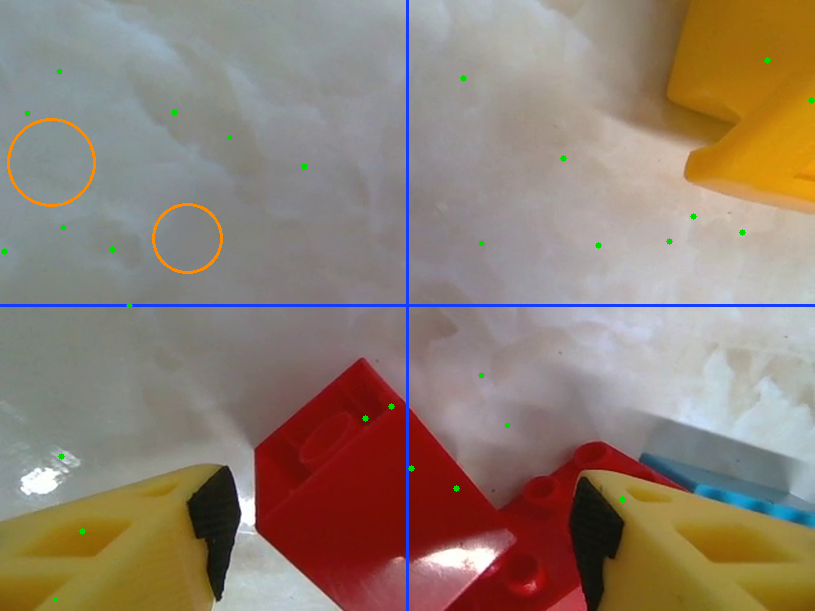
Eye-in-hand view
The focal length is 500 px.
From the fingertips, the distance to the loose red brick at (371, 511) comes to 1 cm.
